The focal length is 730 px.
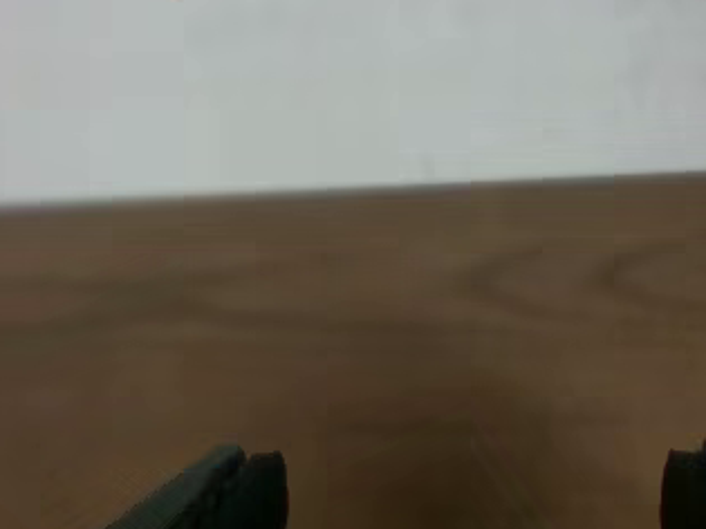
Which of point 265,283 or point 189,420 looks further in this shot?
point 265,283

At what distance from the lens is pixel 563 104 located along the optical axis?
1.615ft

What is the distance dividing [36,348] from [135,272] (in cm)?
7.7

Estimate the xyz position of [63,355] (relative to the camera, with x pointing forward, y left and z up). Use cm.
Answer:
(49.0, 17.6, -5.5)

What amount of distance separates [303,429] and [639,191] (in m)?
0.295

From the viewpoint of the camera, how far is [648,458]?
37.0cm

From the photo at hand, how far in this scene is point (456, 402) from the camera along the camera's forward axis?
41.6 centimetres

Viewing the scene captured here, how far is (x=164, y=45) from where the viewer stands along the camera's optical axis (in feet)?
1.633

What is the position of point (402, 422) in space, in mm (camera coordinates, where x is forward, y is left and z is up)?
(413, -29, -88)

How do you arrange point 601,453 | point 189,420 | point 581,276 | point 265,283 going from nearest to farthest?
point 601,453 → point 189,420 → point 581,276 → point 265,283

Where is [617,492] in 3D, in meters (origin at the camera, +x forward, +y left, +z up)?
(0.361, -0.135, -0.117)

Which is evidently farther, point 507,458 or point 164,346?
point 164,346

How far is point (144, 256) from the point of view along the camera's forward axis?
54.5cm

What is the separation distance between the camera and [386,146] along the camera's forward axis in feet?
1.756

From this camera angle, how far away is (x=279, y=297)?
497 millimetres

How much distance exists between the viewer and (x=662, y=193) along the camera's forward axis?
512mm

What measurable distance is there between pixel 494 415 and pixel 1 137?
407 mm

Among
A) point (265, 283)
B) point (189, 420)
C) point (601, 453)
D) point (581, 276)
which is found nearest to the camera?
point (601, 453)

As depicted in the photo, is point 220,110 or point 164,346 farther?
point 220,110

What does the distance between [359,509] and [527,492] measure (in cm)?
8.6

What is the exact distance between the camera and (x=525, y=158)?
1.737 ft

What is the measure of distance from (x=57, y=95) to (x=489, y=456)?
1.250 ft

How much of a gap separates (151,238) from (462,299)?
236mm
